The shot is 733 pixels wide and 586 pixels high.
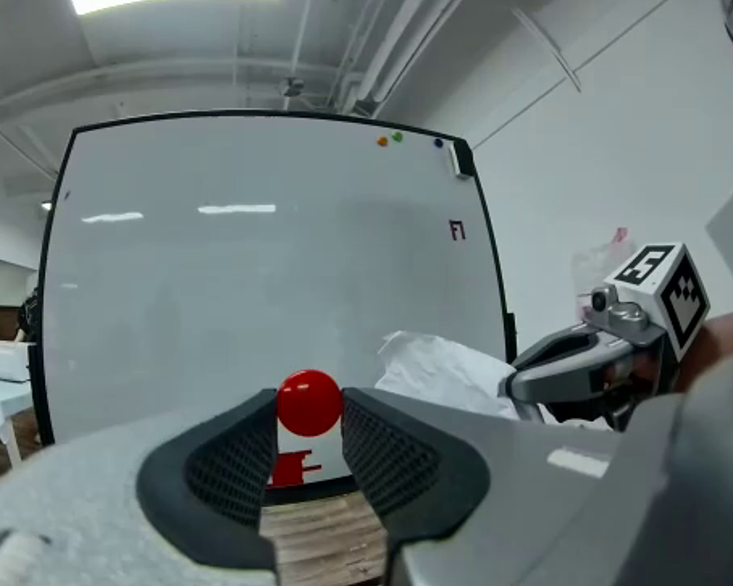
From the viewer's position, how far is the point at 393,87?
1512mm

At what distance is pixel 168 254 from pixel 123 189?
0.688ft

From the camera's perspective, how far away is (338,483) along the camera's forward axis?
18.36 inches

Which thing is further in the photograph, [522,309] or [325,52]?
[325,52]

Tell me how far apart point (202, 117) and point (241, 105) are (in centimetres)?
245.7

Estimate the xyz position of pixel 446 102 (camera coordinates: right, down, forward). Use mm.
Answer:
(675, -1409, 1555)

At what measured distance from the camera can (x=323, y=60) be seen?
175.4 centimetres

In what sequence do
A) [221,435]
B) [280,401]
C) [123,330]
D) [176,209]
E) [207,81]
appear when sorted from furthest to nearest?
[207,81]
[176,209]
[123,330]
[280,401]
[221,435]

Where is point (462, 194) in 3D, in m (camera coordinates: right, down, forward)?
(0.299, -0.290, 0.705)

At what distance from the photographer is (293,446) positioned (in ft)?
1.444

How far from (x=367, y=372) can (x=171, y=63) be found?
293.8 centimetres

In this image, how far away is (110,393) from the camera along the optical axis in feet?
1.007

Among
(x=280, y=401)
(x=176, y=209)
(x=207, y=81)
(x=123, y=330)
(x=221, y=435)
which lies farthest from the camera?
(x=207, y=81)

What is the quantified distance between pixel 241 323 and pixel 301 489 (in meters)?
0.383

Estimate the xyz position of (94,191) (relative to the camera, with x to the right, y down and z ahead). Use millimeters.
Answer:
(-606, -228, 308)

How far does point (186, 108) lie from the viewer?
5.819ft

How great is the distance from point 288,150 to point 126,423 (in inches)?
28.22

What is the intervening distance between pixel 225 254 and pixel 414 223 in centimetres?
45.9

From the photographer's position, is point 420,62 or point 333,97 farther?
point 333,97

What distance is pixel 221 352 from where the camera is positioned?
40.3cm

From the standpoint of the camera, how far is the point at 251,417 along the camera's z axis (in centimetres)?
7.4

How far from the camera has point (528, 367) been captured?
200 millimetres
